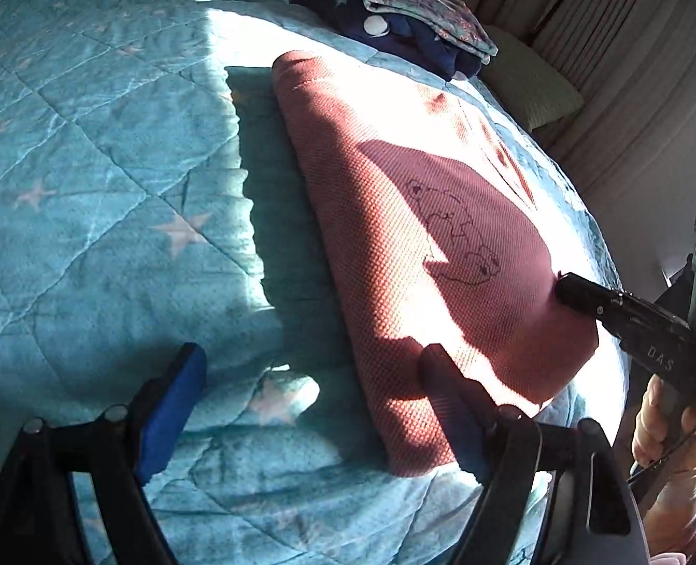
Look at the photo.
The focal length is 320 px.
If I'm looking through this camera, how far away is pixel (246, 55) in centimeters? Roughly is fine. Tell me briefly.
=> Somewhere near 22 cm.
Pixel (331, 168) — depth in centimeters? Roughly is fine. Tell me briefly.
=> Roughly 14 cm.
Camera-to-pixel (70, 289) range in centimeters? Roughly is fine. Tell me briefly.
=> The camera is 9 cm from pixel (70, 289).
